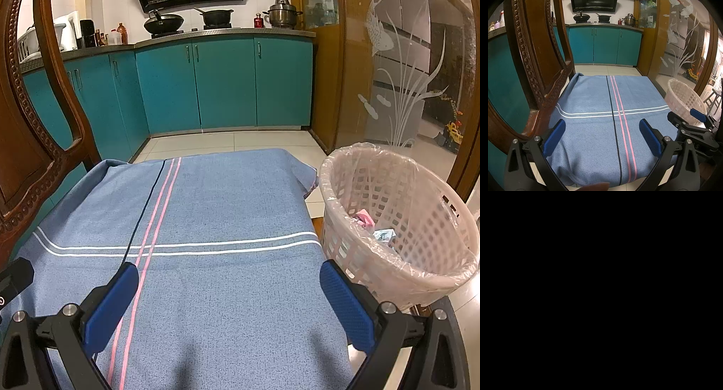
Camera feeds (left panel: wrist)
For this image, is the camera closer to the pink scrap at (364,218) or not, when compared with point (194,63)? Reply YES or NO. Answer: YES
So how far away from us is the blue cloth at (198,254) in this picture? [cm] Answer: 23.9 centimetres, roughly.
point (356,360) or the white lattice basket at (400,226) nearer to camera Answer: Pretty sure it's point (356,360).
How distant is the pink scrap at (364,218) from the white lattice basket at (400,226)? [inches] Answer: approx 3.3 inches
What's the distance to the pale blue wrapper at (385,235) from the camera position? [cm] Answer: It's roughly 34.5 centimetres from the lens.
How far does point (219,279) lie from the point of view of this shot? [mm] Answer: That's 212 millimetres.
